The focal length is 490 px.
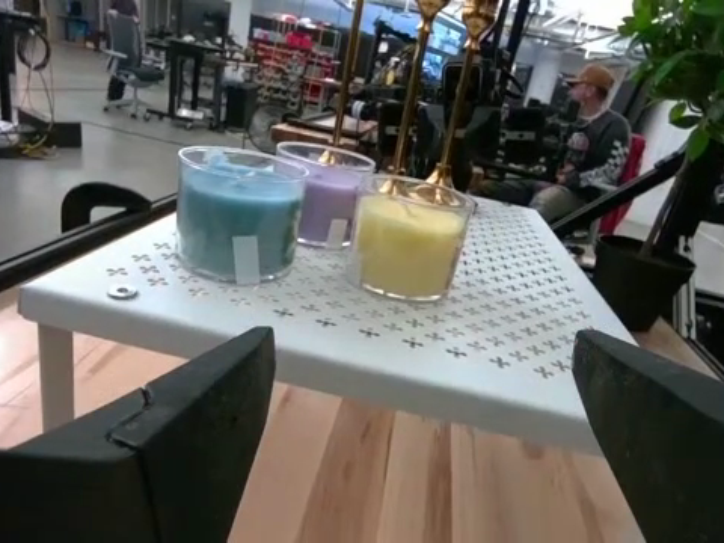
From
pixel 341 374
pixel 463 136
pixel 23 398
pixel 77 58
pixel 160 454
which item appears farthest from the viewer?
pixel 77 58

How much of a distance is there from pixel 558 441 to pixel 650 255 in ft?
1.912

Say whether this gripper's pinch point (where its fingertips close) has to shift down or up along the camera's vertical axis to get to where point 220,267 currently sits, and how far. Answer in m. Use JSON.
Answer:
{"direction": "up", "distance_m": 0.021}

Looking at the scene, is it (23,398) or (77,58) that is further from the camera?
(77,58)

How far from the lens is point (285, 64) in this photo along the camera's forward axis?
5345 millimetres

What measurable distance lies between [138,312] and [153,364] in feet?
0.810

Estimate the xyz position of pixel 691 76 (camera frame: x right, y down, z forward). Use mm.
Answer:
(365, -217, 521)

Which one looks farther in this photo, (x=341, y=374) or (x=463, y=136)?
(x=463, y=136)

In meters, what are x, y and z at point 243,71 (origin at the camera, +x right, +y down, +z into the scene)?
(-1.341, -2.270, 5.619)

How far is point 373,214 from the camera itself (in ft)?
0.656

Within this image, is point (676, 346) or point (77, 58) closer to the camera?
point (676, 346)

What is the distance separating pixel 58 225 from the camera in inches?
109.05

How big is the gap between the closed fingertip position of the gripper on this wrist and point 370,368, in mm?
49

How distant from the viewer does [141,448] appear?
0.199 ft

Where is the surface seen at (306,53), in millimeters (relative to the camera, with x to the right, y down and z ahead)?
(-580, -2307, 5209)

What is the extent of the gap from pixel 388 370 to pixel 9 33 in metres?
4.962

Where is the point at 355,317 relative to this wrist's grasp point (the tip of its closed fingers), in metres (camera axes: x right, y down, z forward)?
(-0.018, -0.003, 0.074)

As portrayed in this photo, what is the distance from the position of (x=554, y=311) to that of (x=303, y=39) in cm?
556.7

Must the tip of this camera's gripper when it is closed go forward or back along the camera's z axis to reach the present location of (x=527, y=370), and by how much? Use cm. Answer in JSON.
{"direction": "forward", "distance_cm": 5.7}

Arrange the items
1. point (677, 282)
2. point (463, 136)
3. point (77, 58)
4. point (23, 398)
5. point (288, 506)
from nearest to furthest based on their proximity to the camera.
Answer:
point (288, 506), point (23, 398), point (463, 136), point (677, 282), point (77, 58)

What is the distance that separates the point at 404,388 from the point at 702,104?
0.572 meters

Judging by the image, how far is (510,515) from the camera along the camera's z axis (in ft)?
0.986

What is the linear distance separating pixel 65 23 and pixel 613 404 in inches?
265.28

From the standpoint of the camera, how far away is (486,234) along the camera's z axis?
313 millimetres

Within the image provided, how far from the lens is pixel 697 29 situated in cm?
50.2

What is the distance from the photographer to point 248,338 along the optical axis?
0.103m

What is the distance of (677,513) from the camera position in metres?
0.073
